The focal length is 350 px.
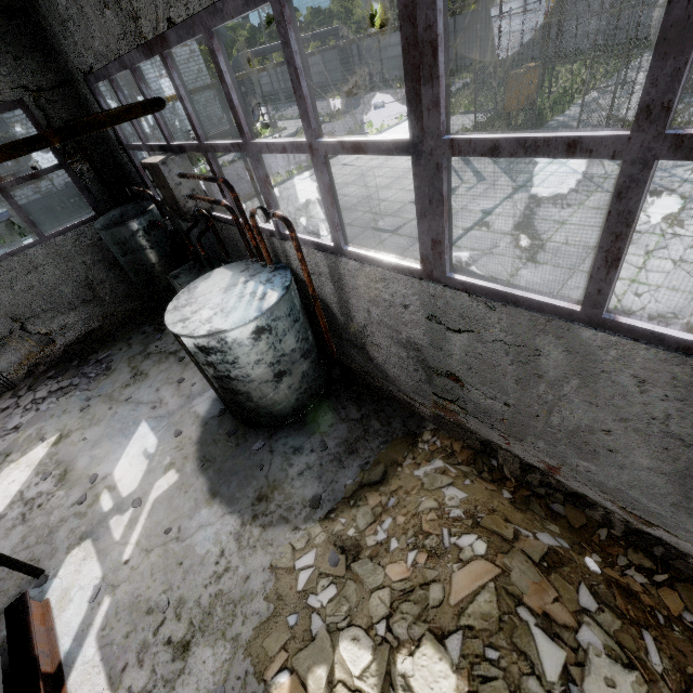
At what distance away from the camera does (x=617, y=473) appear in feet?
10.8

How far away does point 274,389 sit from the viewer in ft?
17.7

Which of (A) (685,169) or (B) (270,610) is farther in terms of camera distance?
(A) (685,169)

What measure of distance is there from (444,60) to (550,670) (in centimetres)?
450

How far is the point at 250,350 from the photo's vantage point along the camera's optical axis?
4.84 meters

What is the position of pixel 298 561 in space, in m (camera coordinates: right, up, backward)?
(-0.60, -2.66, -4.29)

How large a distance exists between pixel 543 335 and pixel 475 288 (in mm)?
695

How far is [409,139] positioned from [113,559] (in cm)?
632

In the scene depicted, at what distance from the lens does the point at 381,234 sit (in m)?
10.7

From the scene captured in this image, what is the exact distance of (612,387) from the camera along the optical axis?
2781 mm

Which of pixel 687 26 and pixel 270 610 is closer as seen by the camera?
pixel 687 26

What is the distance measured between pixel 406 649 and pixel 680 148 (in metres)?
3.99

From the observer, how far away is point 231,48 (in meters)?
56.8

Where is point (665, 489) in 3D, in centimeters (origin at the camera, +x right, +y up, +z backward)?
(278, -125, -302)

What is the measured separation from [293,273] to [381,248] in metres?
5.12

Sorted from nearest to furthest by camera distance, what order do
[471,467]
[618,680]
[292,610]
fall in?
[618,680]
[292,610]
[471,467]

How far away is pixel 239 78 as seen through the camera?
8.85 meters

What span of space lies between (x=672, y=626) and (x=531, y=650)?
1510 millimetres

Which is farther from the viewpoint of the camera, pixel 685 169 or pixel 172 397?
pixel 685 169

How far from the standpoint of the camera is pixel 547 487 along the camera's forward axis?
166 inches

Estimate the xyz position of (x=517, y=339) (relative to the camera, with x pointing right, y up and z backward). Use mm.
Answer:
(1559, 64, -3168)

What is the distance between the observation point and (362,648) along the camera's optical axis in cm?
325

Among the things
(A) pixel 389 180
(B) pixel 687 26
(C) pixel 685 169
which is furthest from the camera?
(A) pixel 389 180
